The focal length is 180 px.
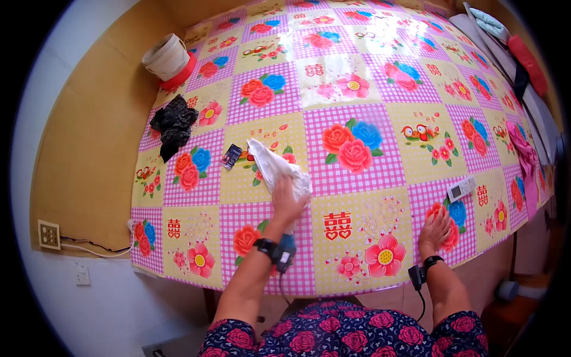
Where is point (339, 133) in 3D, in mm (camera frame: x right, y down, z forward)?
(164, -148, 573)

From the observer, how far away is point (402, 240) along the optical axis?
1.479 feet

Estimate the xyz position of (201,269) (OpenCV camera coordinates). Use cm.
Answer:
(-32.0, 33.0, 54.8)

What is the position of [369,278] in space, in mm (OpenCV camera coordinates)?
(234, 296, 442)

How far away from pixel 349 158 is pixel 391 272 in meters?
0.380

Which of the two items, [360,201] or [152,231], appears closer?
[360,201]

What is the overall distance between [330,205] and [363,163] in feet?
0.542

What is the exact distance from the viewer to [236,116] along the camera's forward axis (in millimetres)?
679

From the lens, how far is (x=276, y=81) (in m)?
0.690

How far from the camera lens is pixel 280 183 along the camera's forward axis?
1.788ft

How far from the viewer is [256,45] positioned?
2.668ft

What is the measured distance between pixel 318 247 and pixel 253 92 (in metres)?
0.639

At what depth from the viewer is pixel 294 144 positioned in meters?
0.592

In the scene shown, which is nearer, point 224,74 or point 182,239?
point 182,239

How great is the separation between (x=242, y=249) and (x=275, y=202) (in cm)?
19.5

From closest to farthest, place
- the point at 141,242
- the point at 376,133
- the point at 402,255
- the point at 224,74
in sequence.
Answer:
the point at 402,255 → the point at 376,133 → the point at 141,242 → the point at 224,74

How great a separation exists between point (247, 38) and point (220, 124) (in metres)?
0.666

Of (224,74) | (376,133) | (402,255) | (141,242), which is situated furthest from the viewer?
(224,74)

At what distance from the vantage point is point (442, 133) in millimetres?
494

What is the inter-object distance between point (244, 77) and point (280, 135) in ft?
1.288

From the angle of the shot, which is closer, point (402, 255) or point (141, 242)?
point (402, 255)

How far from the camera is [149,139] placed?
774mm

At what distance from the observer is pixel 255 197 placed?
0.579 metres
